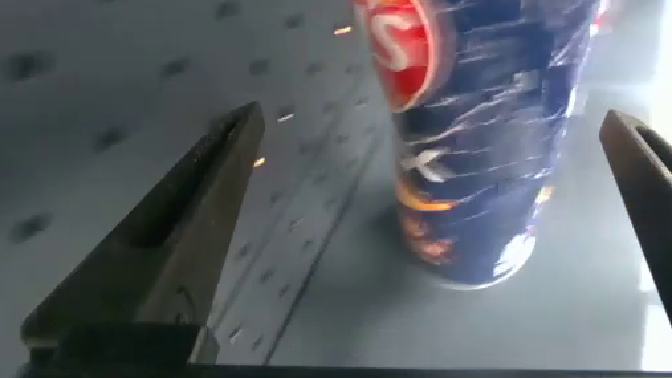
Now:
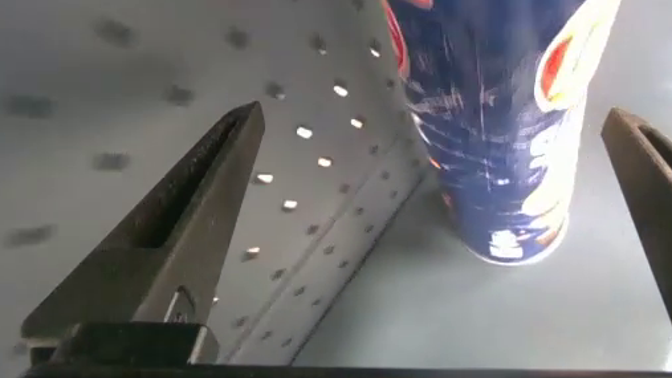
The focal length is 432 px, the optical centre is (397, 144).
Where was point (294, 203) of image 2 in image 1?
hidden
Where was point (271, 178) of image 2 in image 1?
hidden
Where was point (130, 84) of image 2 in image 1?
out of view
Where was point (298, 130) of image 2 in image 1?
hidden
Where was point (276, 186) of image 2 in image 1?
hidden
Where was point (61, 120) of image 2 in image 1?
out of view
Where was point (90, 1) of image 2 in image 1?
out of view
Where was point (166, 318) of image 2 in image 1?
on the gripper
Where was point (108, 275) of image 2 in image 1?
on the gripper
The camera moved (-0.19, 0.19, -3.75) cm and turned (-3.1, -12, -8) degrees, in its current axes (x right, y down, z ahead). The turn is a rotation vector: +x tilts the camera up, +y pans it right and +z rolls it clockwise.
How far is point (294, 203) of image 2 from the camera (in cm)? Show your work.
Same point in image 1: hidden, so can't triangulate
Depth by eye ≈ 18.6 cm
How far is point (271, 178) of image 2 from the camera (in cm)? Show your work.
Same point in image 1: hidden, so can't triangulate
Depth by eye ≈ 16.8 cm
